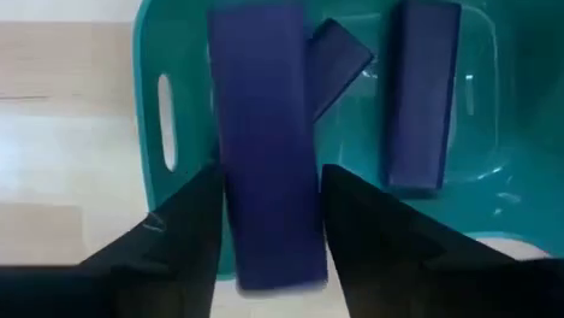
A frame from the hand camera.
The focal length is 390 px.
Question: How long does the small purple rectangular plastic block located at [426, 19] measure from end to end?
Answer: 7.7 centimetres

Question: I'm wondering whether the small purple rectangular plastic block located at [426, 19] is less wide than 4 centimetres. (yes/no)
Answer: Yes

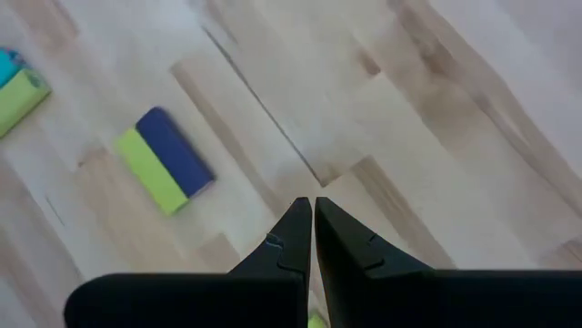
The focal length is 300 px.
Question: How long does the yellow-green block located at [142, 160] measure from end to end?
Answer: 7.5 centimetres

